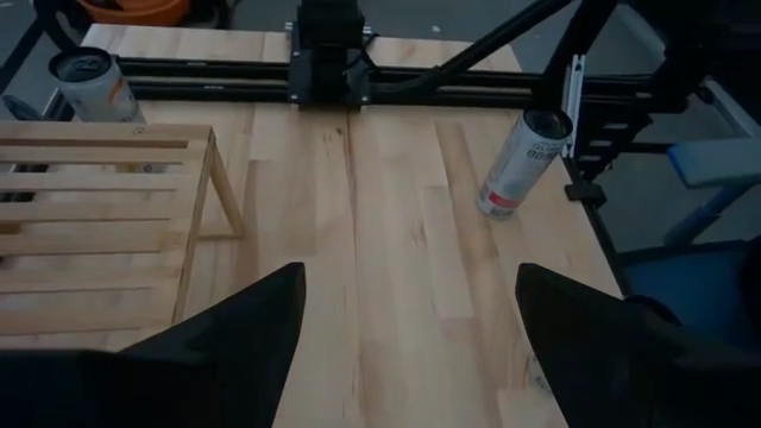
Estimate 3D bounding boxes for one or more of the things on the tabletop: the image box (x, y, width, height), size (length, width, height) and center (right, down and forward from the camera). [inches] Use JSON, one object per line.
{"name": "white aluminum can", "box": [477, 111, 96, 108], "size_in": [2.3, 1.8, 6.1], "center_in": [6.4, -1.8, 18.3]}

